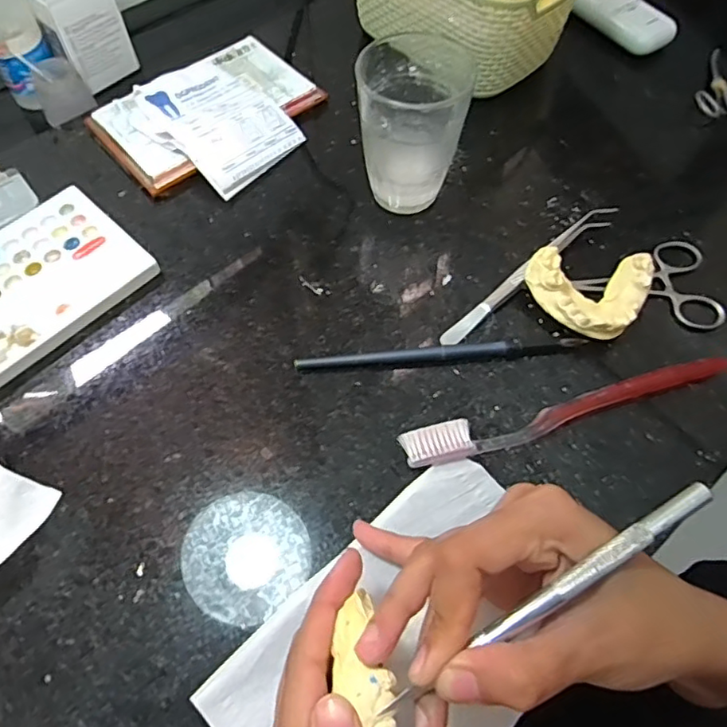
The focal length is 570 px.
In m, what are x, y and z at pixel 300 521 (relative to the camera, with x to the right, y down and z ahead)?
(-0.032, 0.079, 0.293)

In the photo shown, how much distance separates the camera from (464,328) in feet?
1.120

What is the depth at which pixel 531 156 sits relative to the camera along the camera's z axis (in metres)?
0.416

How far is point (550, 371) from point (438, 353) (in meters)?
0.066

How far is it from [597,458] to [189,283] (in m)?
0.260

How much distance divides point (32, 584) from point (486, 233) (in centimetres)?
32.5

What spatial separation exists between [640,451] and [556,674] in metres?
0.157

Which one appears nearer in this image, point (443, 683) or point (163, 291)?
point (443, 683)

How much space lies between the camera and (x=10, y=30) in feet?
1.347

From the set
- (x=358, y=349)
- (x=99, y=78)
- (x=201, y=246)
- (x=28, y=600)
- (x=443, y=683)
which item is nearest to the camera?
(x=443, y=683)

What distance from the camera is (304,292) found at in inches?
14.08

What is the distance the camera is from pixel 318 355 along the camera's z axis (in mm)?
335

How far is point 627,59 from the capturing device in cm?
49.2

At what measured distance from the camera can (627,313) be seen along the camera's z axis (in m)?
0.329

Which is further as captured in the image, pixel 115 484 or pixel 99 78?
pixel 99 78

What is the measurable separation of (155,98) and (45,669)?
349 millimetres

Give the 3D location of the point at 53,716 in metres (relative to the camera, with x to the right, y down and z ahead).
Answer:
(-0.134, 0.153, 0.254)

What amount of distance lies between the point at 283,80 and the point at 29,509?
340 millimetres

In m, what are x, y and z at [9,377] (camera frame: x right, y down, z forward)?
(-0.200, 0.007, 0.323)

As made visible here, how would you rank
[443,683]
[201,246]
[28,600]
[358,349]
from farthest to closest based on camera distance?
1. [201,246]
2. [358,349]
3. [28,600]
4. [443,683]

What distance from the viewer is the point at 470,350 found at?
332mm

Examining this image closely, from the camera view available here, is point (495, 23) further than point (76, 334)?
Yes

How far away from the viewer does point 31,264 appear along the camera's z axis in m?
0.353
